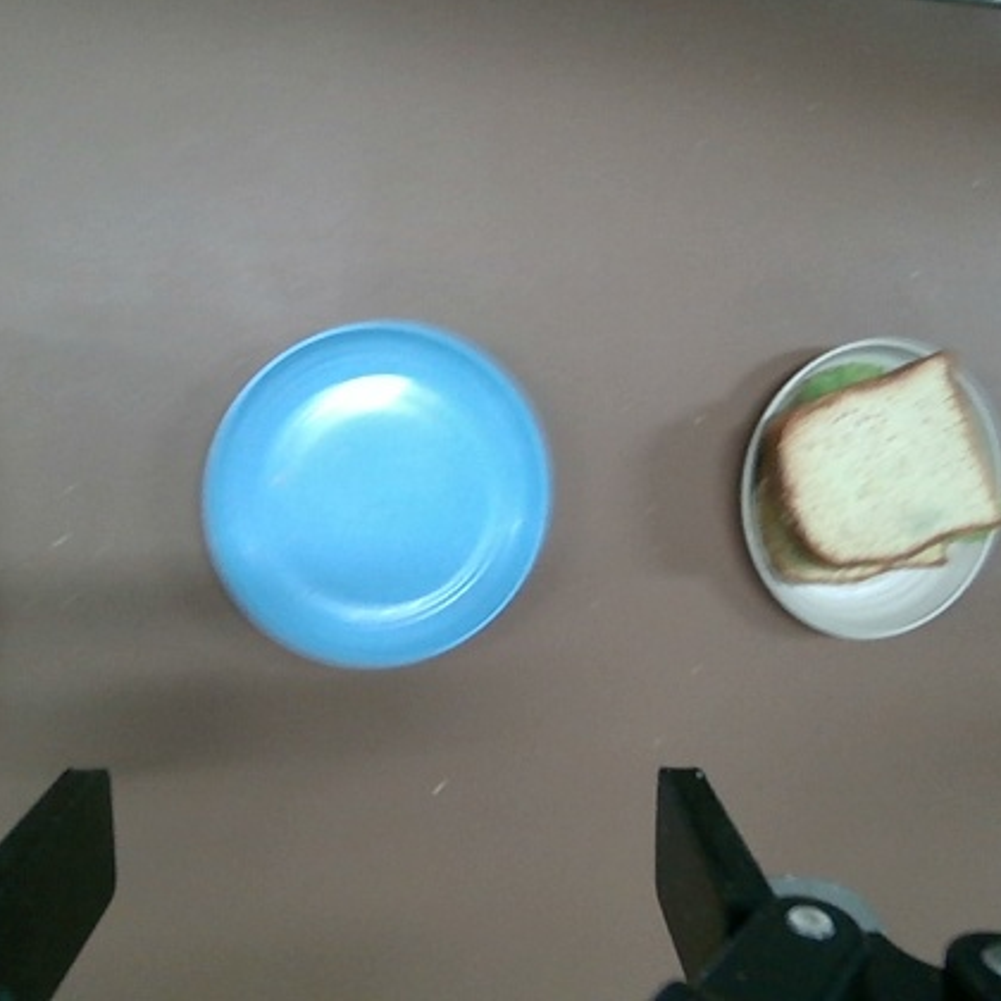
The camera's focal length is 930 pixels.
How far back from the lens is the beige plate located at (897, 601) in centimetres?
63.6

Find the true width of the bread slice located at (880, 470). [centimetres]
13.3

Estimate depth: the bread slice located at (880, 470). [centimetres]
56.0

